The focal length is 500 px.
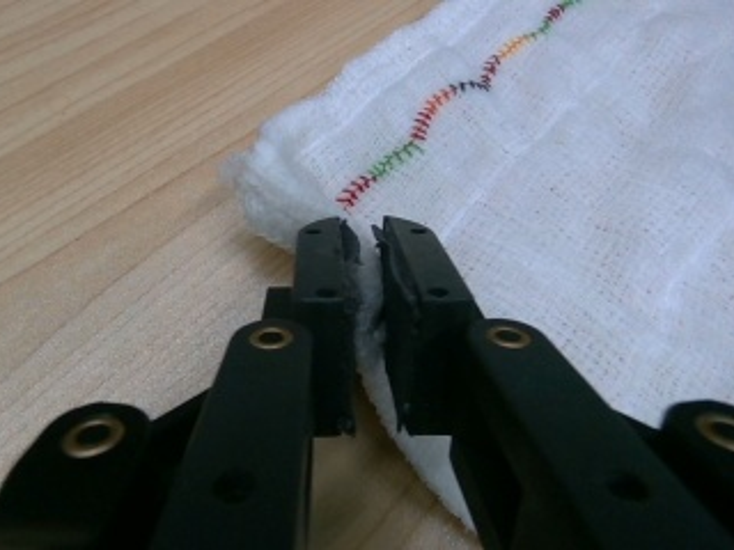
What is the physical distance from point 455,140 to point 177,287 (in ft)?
0.264

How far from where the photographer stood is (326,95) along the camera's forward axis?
13.5 cm

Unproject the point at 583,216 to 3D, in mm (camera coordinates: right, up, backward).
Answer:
(54, 15, -129)

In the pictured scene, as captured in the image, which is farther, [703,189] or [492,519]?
[703,189]

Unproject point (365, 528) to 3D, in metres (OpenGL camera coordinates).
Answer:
(0.000, -0.047, -0.093)

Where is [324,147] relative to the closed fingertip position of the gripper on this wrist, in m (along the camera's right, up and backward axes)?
(-0.011, 0.032, -0.004)

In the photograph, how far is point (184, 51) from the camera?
139 millimetres

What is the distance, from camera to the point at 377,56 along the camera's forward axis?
14.6 cm

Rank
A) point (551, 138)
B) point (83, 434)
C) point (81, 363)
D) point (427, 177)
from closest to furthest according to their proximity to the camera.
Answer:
1. point (83, 434)
2. point (81, 363)
3. point (427, 177)
4. point (551, 138)

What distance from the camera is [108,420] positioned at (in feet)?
0.196

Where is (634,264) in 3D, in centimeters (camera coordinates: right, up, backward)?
(5.8, 0.2, -11.3)

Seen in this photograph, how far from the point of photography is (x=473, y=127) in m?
0.138

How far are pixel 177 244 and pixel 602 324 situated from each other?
0.093 meters

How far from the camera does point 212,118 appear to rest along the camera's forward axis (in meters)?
0.130

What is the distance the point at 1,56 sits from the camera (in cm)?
13.0

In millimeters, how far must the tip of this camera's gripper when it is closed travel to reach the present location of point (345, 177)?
25

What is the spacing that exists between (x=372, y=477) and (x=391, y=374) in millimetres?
22

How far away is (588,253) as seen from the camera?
4.45 inches

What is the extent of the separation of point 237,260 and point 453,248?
0.048 meters

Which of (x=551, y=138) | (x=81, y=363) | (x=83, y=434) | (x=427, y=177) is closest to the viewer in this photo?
(x=83, y=434)

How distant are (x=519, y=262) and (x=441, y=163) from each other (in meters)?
0.036

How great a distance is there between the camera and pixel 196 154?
0.407ft

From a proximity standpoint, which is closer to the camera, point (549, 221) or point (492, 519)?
point (492, 519)

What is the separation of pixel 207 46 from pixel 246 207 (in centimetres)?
6.6

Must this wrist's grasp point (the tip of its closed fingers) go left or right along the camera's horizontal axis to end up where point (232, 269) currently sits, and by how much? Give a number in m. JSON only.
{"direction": "left", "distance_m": 0.032}

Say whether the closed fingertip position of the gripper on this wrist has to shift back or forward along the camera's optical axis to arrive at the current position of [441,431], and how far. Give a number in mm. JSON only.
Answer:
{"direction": "back", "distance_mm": 28}
